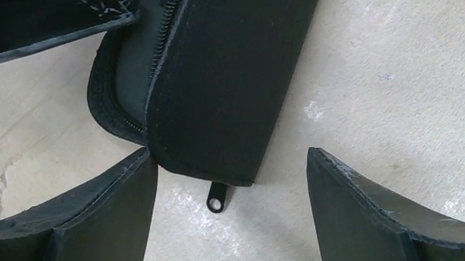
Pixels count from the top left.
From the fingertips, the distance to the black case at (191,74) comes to 1.4 in.
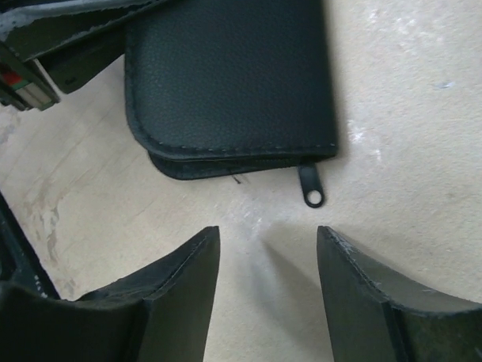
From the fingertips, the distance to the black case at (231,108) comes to 2.3 in.
